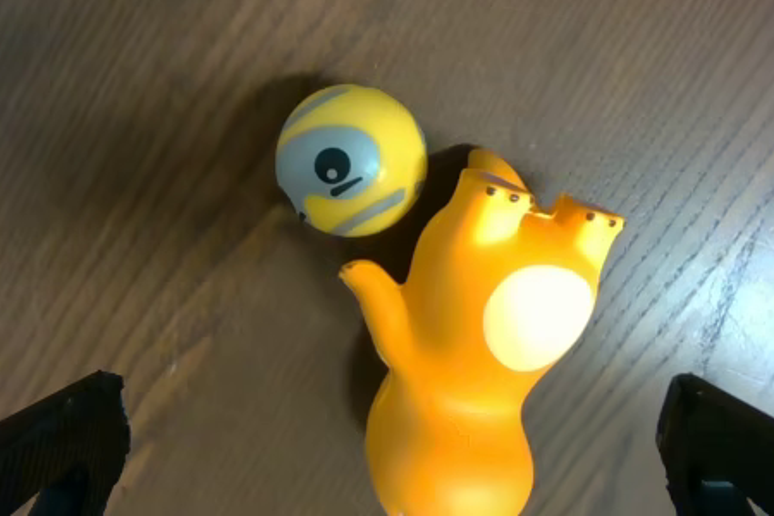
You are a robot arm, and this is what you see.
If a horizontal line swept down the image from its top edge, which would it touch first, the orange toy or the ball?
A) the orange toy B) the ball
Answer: B
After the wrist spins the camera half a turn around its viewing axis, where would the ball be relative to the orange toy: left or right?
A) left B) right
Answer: B
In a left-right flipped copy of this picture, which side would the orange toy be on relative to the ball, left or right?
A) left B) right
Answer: A
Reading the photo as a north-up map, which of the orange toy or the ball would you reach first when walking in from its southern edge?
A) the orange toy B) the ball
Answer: A
